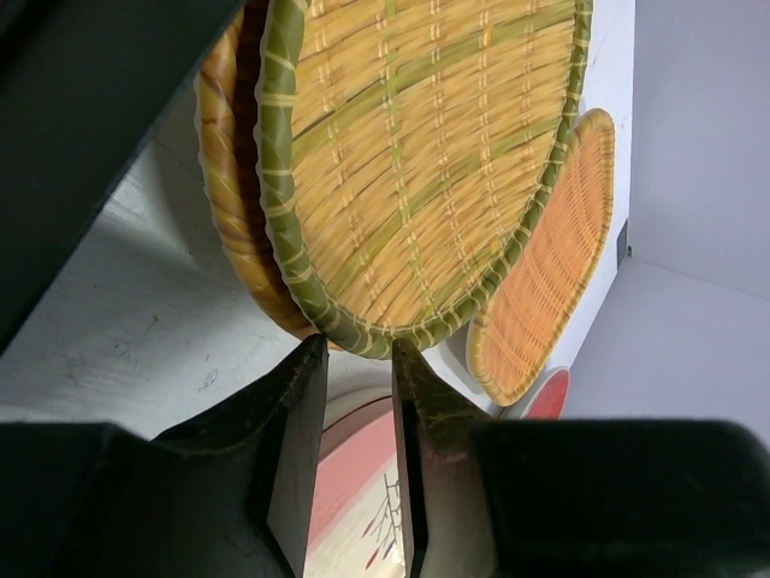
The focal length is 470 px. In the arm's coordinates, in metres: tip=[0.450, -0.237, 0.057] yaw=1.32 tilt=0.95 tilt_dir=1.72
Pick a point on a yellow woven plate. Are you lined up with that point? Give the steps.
Yellow woven plate: pixel (229, 75)
Going straight down, the gripper lands at: (347, 341)
Gap right in the image ~ -0.024 m
Gap up in the image ~ 0.081 m
Image right, in the arm's axes = (cos(yaw), sin(yaw)) = (cos(1.32), sin(1.32)) = (0.248, 0.969)
Image up, in the arm's axes = (-sin(yaw), cos(yaw)) = (-0.969, 0.248)
Move = gap right * image right + gap up * image up = -0.024 * (0.248, 0.969) + 0.081 * (-0.969, 0.248) = (-0.084, -0.003) m
Target = tip + move = (0.450, -0.237) + (-0.084, -0.003) = (0.366, -0.240) m
Distance to move = sqrt((-0.084)**2 + (-0.003)**2) = 0.084 m
Lined up (within 0.02 m)? 0.084 >= 0.02, so no
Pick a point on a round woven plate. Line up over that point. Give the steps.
Round woven plate: pixel (514, 334)
Going straight down, the gripper lands at: (347, 341)
Gap right in the image ~ 0.214 m
Gap up in the image ~ -0.133 m
Image right, in the arm's axes = (cos(yaw), sin(yaw)) = (cos(1.32), sin(1.32)) = (0.248, 0.969)
Image up, in the arm's axes = (-sin(yaw), cos(yaw)) = (-0.969, 0.248)
Move = gap right * image right + gap up * image up = 0.214 * (0.248, 0.969) + (-0.133) * (-0.969, 0.248) = (0.182, 0.174) m
Target = tip + move = (0.450, -0.237) + (0.182, 0.174) = (0.632, -0.063) m
Distance to move = sqrt(0.182**2 + 0.174**2) = 0.252 m
Already lined up (within 0.02 m)? 0.252 >= 0.02, so no
